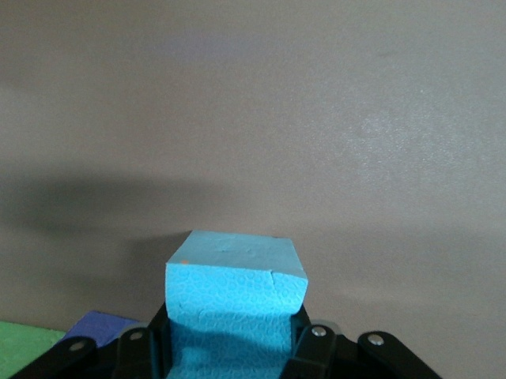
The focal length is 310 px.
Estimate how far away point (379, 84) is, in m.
0.178
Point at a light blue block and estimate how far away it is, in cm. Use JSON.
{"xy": [236, 287], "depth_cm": 12.2}
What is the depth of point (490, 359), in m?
0.191
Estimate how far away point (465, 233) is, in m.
0.185
